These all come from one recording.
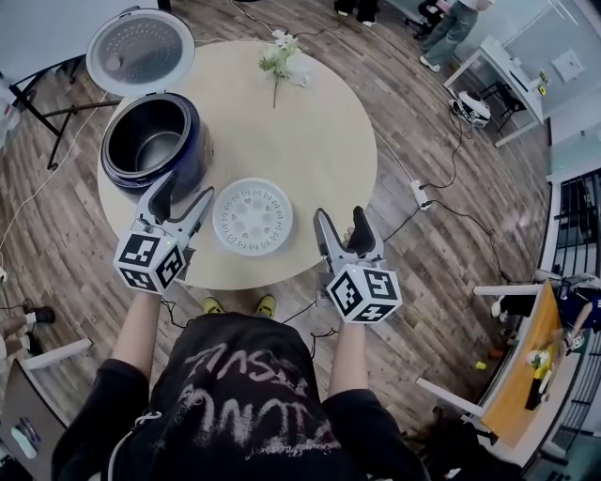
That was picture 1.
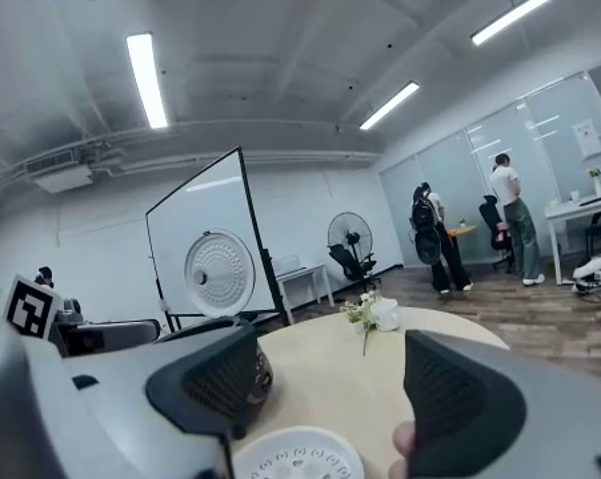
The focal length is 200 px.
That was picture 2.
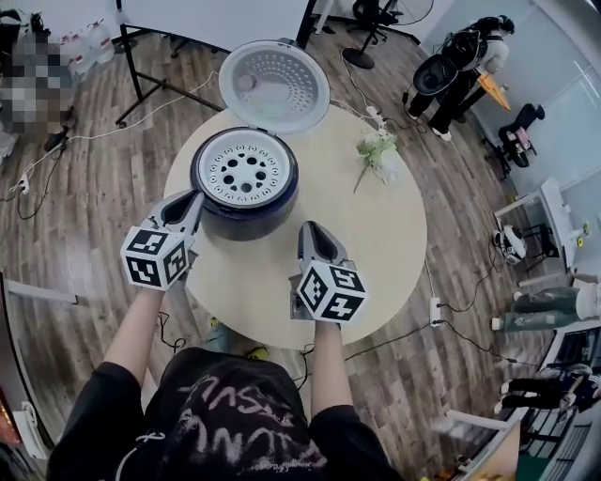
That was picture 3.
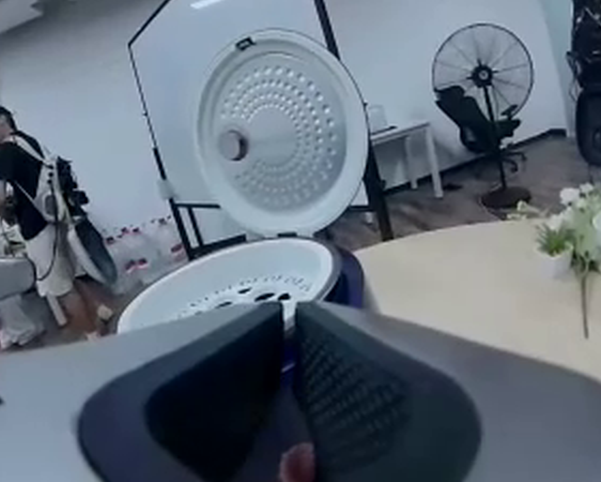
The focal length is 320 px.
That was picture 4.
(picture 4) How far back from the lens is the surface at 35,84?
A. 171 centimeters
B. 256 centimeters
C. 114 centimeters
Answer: B
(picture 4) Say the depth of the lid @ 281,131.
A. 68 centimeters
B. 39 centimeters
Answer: B
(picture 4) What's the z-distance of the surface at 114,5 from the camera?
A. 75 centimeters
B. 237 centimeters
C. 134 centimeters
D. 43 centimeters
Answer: B
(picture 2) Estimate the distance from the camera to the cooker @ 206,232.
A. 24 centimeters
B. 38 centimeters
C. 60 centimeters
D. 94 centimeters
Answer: C
